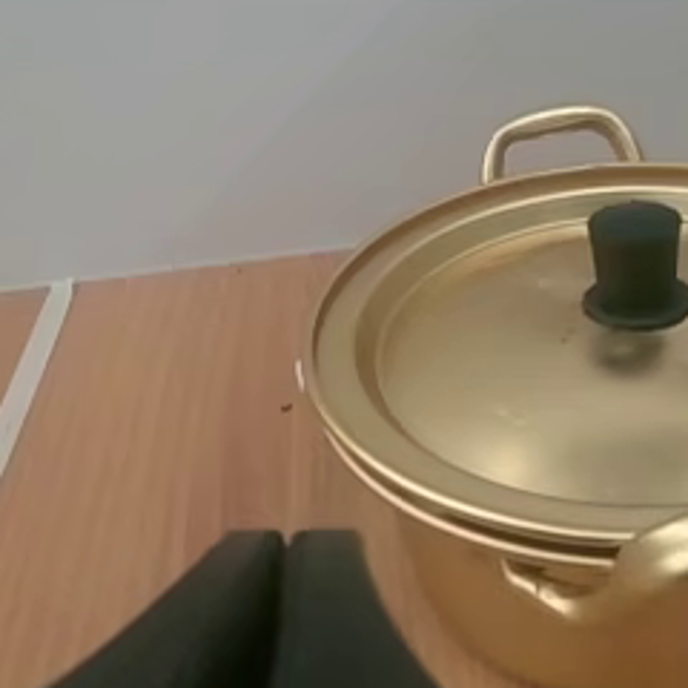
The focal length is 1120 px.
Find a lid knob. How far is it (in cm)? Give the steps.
Location: (640, 293)
Edges: (637, 202), (637, 331)
Size in pixels = 331 - 202 = 129 px
True size ~ 3.2 cm
Depth = focal length * true size / size in pixels = 1120 * 3.2 / 129 = 27.8 cm
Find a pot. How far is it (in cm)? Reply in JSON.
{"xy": [660, 408], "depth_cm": 25.4}
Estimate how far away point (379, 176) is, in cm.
48.7
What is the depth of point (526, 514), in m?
0.228
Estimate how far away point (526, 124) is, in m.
0.363
